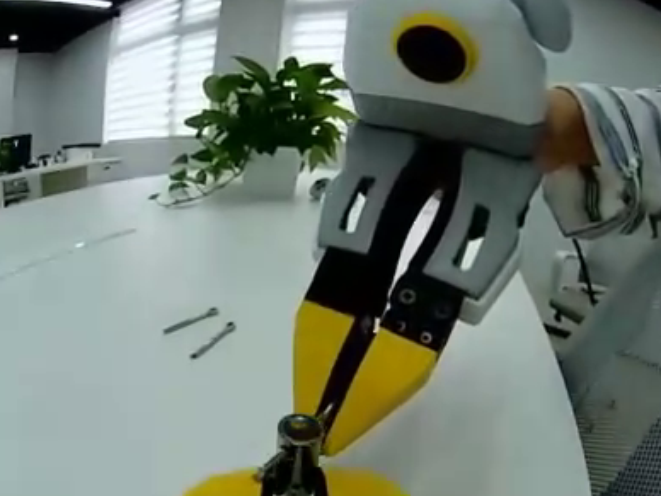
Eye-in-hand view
depth of the spot at pixel column 525, row 65 ... 95mm
the spot at pixel column 51, row 111 distance from viewpoint ... 3760mm
the metal pin located at column 300, row 471 z distance from camera ... 89mm
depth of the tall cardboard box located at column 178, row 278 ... can't see any tall cardboard box
